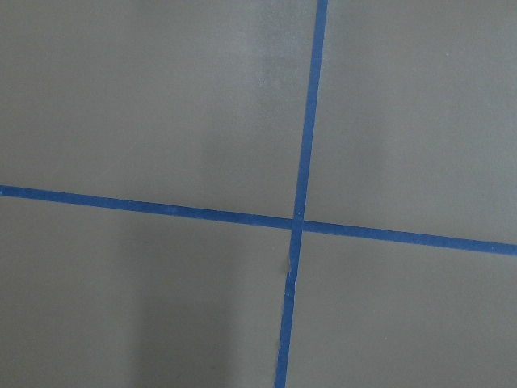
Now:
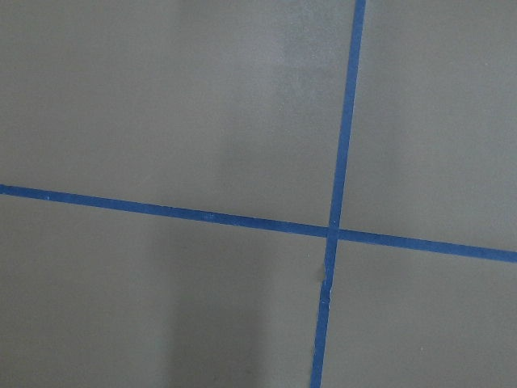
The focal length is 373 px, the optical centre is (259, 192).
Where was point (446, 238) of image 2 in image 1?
[409, 228]
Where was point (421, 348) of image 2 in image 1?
[385, 338]
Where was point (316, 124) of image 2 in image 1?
[280, 115]
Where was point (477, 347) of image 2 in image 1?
[439, 334]
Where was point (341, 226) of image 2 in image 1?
[305, 218]
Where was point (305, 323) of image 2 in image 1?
[270, 316]
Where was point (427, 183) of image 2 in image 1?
[390, 173]
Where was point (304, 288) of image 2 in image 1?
[269, 280]
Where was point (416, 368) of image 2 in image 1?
[380, 357]
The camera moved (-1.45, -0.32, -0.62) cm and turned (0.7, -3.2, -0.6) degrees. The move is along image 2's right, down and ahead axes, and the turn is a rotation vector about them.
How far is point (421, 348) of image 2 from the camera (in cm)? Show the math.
Same point in image 1: (385, 338)
Lens distortion: small
With the camera's turn undone = (385, 338) rotated by (-0.7, 3.2, 0.6) degrees = (408, 348)
Disparity in x = 408 − 421 = -13 px
Pixels from centre = 408 − 259 = 149 px
Depth = (focal length × move right − pixels from centre × move ahead) / disparity = (373 × (-1.45) − 149 × (-0.62)) / (-13) = (-540.85 − (-92.38)) / (-13) = -448.47 / (-13) = 34.5 cm
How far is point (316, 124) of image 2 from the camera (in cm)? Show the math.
Same point in image 1: (280, 115)
Lens distortion: small
With the camera's turn undone = (280, 115) rotated by (-0.7, 3.2, 0.6) degrees = (302, 120)
Disparity in x = 302 − 316 = -14 px
Pixels from centre = 302 − 259 = 43 px
Depth = (focal length × move right − pixels from centre × move ahead) / disparity = (373 × (-1.45) − 43 × (-0.62)) / (-14) = (-540.85 − (-26.66)) / (-14) = -514.19 / (-14) = 36.7 cm
